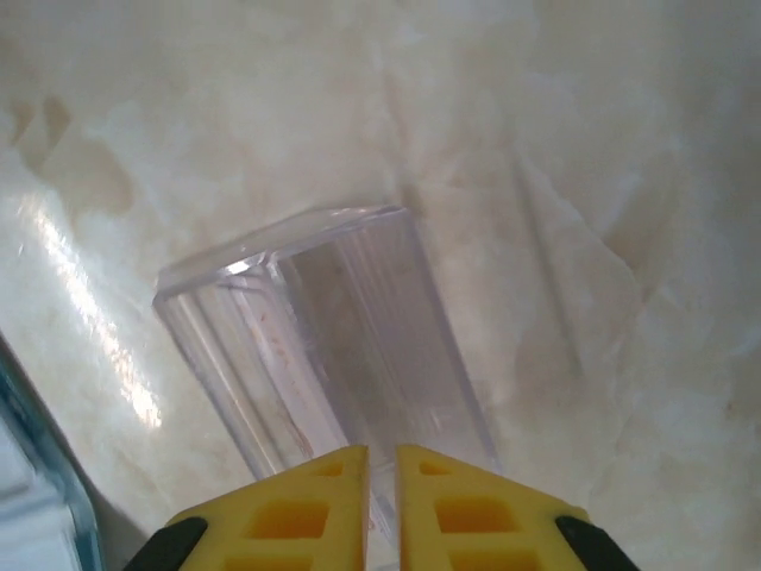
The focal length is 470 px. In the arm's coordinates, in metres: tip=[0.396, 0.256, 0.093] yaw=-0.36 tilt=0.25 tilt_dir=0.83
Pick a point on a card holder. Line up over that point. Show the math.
Card holder: at (369, 321)
Where the gripper would land: (360, 337)
Offset right in the image: about 0.003 m
Offset up in the image: about 0.006 m
Image right, in the arm's axes = (cos(yaw), sin(yaw)) = (cos(-0.36), sin(-0.36)) = (0.936, -0.352)
Image up, in the arm's axes = (-sin(yaw), cos(yaw)) = (0.352, 0.936)
Move = offset right * image right + offset up * image up = 0.003 * (0.936, -0.352) + 0.006 * (0.352, 0.936) = (0.005, 0.005) m
Goal = tip + move = (0.396, 0.256) + (0.005, 0.005) = (0.401, 0.261) m
Length of the move = sqrt(0.005^2 + 0.005^2) = 0.007 m
Lined up to begin with (within 0.02 m)? 0.007 < 0.02, so yes
